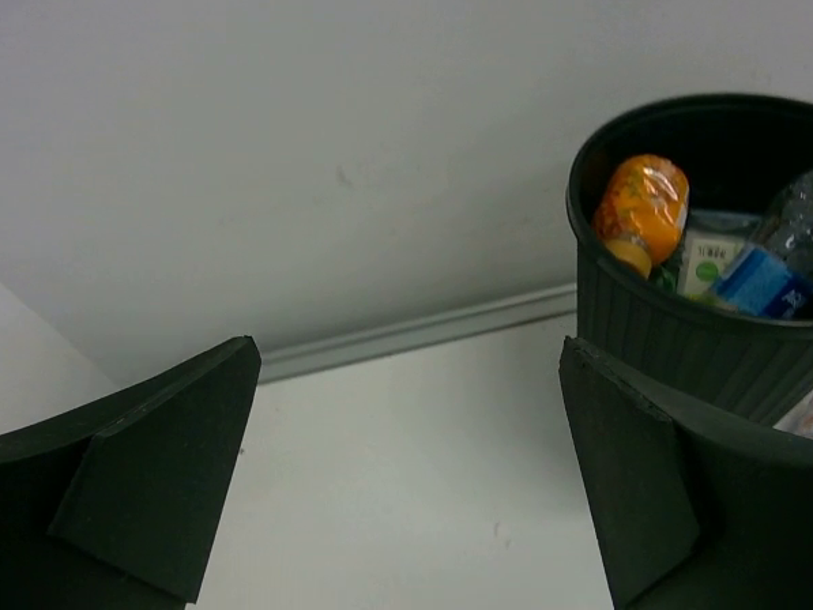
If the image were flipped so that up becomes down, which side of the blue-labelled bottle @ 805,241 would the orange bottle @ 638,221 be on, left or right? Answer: left
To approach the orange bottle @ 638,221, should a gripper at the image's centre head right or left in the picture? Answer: right
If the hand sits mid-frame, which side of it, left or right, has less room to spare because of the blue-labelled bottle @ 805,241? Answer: right
